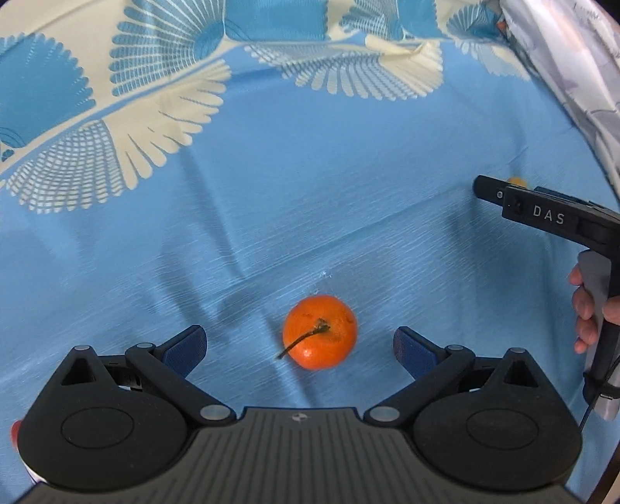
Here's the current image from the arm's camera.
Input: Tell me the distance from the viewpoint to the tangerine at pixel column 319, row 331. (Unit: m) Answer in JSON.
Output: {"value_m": 0.128}
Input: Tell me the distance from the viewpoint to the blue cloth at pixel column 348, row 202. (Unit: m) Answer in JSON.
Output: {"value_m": 0.190}
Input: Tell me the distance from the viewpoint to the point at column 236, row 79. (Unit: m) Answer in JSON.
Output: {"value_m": 0.234}
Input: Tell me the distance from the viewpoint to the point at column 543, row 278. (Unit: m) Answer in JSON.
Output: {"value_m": 0.172}
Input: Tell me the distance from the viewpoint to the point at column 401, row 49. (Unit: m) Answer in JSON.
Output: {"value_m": 0.277}
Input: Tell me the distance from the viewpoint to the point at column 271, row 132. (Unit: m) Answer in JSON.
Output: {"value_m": 0.213}
